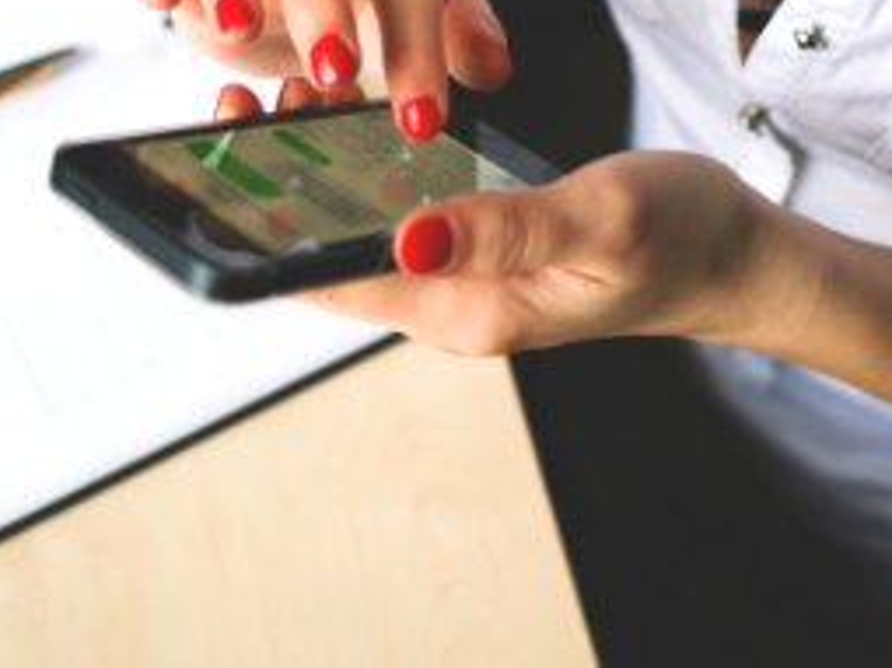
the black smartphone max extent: 107 millimetres
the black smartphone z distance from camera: 465 millimetres
